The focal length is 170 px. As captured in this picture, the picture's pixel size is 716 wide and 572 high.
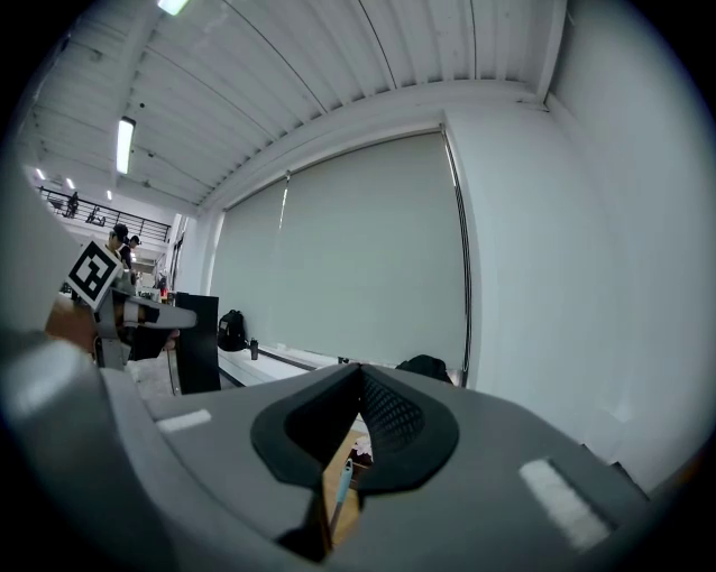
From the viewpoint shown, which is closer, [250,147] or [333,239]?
[333,239]

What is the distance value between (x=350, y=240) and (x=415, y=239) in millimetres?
506

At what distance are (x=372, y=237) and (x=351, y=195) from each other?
1.485ft

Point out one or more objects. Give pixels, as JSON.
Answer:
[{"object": "broom handle", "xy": [341, 488]}]

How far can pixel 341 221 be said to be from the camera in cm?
138.3

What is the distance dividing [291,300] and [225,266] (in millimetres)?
1635

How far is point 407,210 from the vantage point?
1165 mm

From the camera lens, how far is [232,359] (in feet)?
5.36

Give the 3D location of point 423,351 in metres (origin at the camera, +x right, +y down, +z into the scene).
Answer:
(0.437, 0.440, 1.051)

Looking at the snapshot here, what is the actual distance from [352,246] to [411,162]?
0.86m

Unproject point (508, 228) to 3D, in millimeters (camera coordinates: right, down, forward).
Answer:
(808, -308, 700)

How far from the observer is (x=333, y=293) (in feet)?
4.45

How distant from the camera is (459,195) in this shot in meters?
1.02

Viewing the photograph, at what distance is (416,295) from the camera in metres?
1.10

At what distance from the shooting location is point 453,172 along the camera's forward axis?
1.03 metres

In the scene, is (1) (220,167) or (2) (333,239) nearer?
(2) (333,239)

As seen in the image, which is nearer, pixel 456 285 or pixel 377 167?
pixel 456 285

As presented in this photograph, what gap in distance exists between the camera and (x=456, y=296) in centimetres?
100.7
